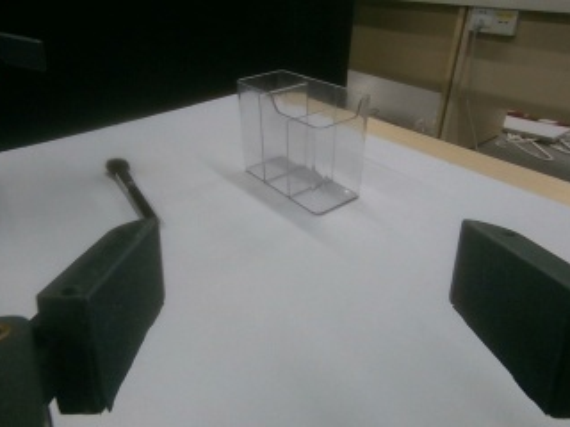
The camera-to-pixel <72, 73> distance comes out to 73 centimetres.
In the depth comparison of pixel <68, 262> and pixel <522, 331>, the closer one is pixel <522, 331>.
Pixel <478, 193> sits 40 centimetres from the camera.
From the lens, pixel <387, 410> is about 21 centimetres away.
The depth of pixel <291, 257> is 32 centimetres.
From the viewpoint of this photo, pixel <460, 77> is 161 centimetres away.
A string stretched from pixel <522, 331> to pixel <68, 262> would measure 33 centimetres.
